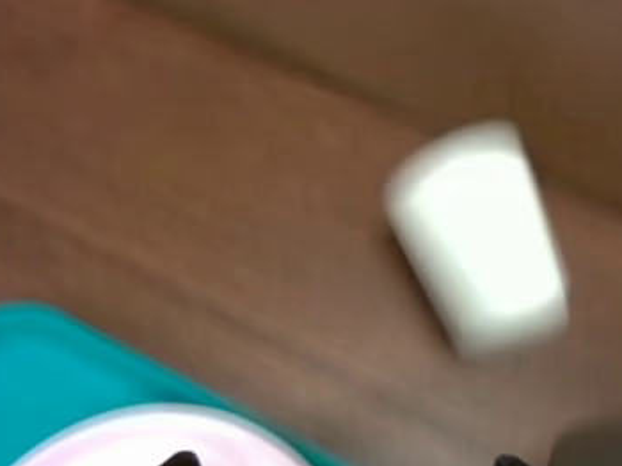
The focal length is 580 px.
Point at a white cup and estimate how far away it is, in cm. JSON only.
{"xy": [478, 260], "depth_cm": 27.7}
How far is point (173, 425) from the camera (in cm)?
26.8
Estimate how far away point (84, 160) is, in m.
0.342
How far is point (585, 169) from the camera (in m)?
0.327
